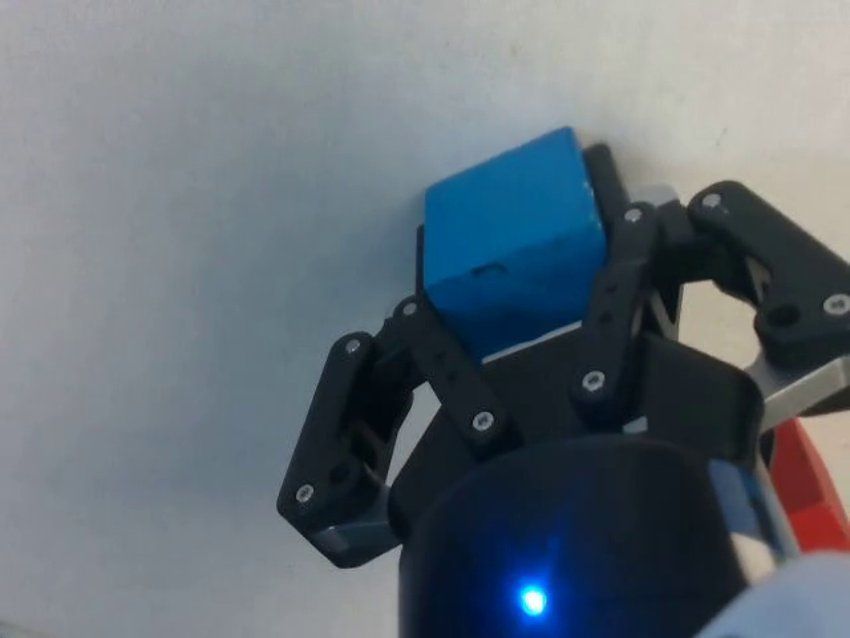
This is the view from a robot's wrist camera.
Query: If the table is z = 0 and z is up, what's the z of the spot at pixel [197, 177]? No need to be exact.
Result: 0 centimeters
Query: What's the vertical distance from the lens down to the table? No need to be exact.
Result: 22 centimeters
